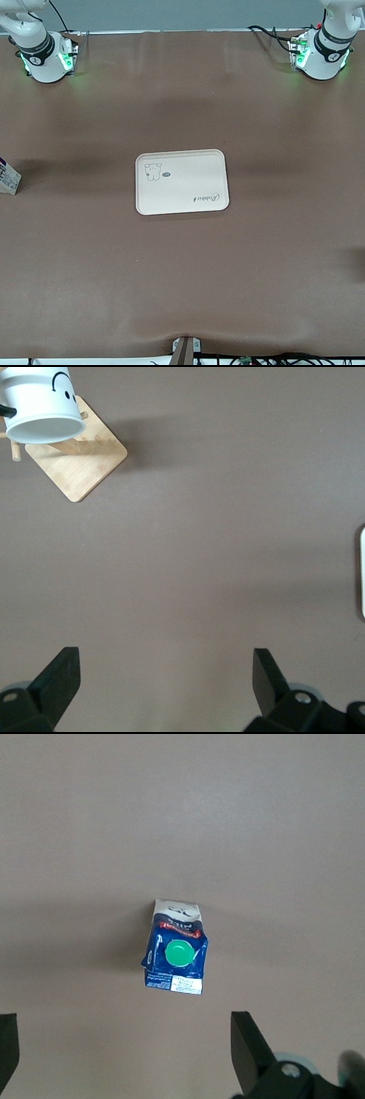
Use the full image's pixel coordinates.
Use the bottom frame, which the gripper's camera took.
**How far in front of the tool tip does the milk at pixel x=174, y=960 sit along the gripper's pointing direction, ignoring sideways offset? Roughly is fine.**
Something like 27 centimetres.

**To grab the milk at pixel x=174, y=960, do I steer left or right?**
I'm going with right.

